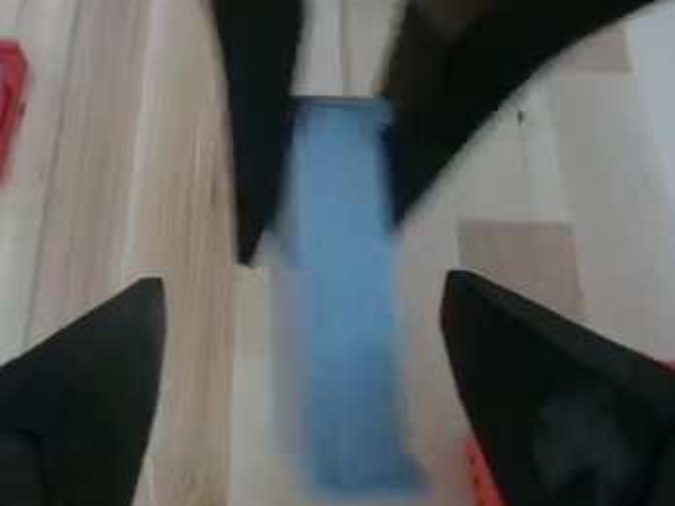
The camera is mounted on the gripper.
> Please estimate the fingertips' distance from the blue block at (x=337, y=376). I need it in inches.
The gap between the jaw tips and the blue block at (x=337, y=376) is about 0.9 in.
